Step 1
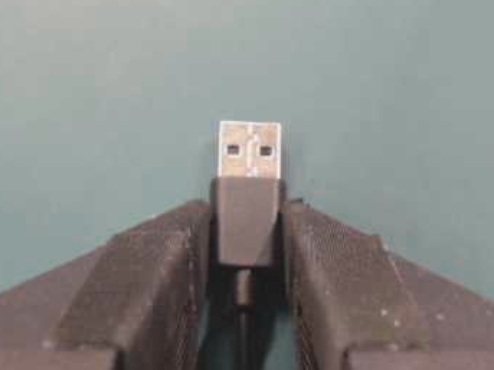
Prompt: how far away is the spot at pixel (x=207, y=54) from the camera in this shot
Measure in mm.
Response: 169 mm

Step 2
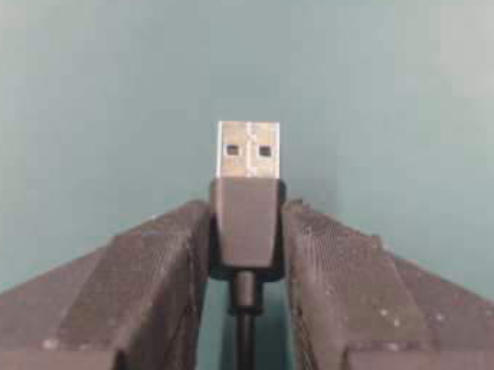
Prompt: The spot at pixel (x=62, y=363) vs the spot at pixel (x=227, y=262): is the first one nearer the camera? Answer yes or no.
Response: yes

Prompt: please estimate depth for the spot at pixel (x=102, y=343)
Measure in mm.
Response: 89 mm

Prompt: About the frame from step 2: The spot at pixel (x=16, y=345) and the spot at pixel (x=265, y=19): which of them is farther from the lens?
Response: the spot at pixel (x=265, y=19)

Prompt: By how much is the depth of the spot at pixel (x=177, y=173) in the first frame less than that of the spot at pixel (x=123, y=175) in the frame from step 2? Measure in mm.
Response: 27 mm

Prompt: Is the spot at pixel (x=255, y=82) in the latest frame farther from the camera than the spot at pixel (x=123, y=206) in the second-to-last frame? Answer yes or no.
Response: yes

